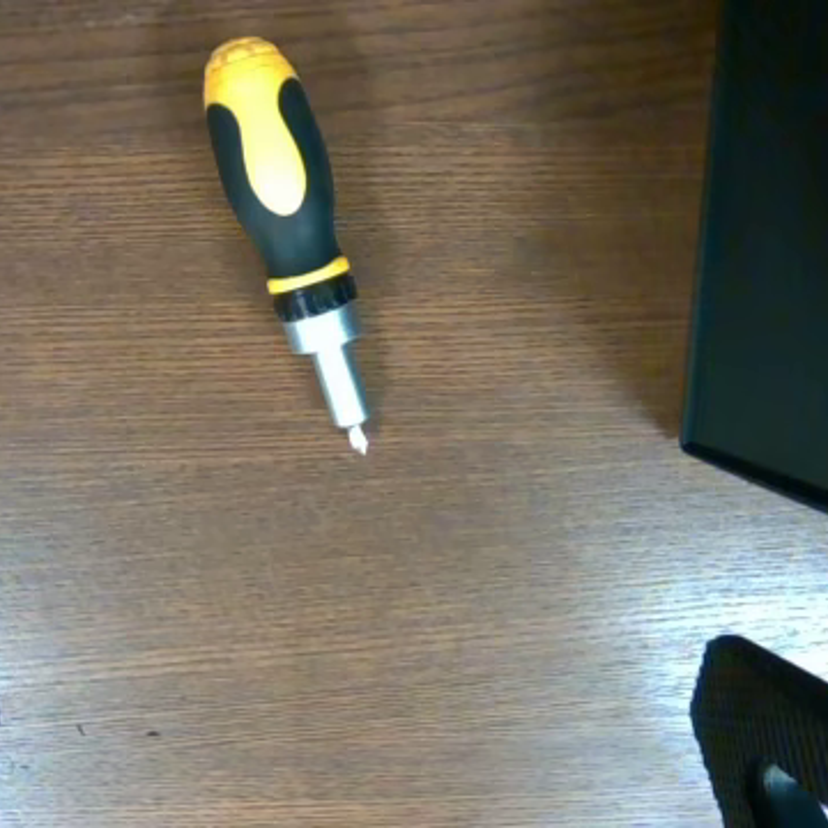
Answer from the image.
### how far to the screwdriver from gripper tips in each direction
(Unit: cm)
left: 2.0; up: 4.5; forward: 13.3

